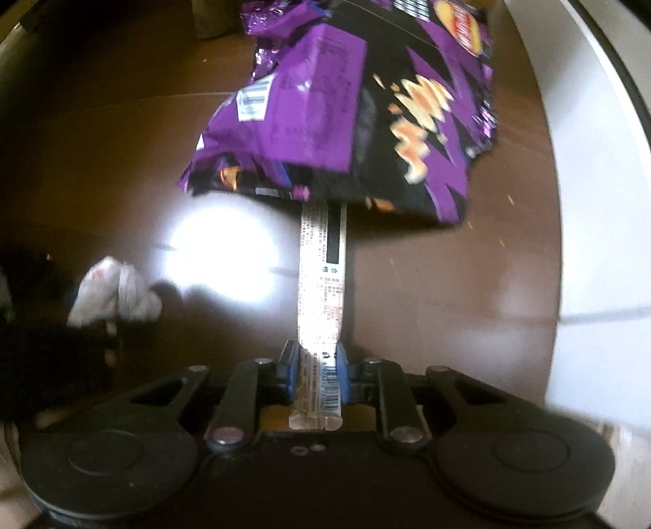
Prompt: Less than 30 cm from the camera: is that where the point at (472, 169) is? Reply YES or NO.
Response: YES

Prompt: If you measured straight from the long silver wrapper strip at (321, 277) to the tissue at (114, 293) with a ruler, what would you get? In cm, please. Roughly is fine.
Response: 12 cm

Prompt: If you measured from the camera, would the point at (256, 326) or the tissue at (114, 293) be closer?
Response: the tissue at (114, 293)

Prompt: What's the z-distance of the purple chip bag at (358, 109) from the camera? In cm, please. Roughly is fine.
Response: 13 cm

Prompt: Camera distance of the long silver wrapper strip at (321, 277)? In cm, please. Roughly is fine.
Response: 15 cm

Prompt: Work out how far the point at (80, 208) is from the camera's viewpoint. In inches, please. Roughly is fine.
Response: 8 in

